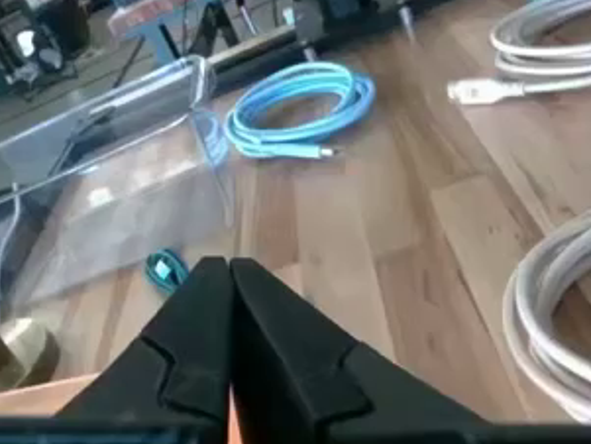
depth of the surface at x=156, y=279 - 18 inches
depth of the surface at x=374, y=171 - 19 inches
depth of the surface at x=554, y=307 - 13 inches
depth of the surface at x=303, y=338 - 3 inches
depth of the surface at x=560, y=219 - 15 inches
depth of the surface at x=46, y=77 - 190 inches
